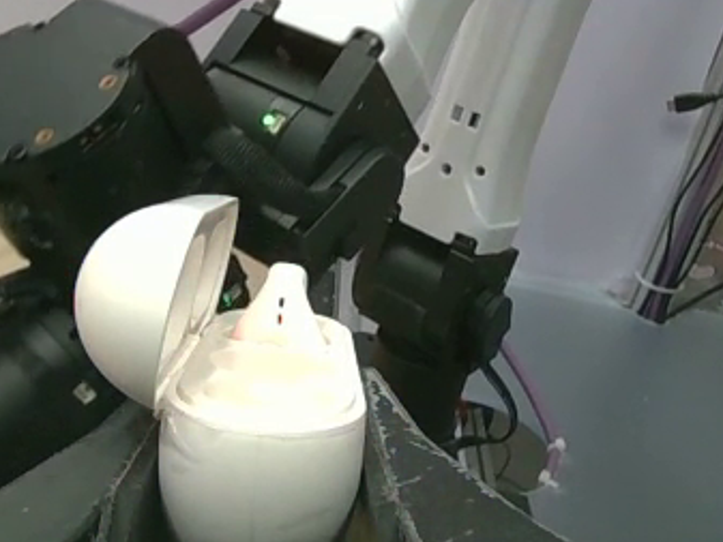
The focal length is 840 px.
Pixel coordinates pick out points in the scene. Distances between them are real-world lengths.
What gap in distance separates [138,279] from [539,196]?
0.715 m

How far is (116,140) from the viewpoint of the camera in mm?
210

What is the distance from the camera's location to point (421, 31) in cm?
29.9

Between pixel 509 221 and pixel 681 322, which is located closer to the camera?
pixel 509 221

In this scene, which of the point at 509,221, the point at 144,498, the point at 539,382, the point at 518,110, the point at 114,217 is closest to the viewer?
the point at 144,498

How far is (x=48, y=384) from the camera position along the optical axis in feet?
0.795

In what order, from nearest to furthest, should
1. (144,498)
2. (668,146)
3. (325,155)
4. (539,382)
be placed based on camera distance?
1. (144,498)
2. (325,155)
3. (539,382)
4. (668,146)

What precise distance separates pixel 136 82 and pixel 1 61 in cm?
4.1

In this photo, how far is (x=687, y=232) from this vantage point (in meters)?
0.770

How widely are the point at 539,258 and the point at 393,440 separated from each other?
72.2cm

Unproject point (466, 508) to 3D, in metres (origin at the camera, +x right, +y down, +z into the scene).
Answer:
(0.011, 0.024, 0.086)

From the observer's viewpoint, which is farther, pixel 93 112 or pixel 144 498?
pixel 93 112

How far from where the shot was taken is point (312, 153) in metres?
0.273

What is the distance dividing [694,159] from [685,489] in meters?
0.313

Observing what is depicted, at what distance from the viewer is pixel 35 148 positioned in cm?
19.8

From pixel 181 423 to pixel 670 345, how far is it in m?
0.714

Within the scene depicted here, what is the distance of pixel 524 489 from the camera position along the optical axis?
0.517 meters

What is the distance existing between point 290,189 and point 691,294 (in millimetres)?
637

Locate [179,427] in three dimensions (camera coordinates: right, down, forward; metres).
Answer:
(-0.023, 0.020, 0.105)

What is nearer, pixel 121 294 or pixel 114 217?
pixel 121 294

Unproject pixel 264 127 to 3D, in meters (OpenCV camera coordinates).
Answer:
(-0.033, -0.049, 0.281)

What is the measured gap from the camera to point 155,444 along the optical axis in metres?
0.105

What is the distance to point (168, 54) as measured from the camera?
22.1 cm
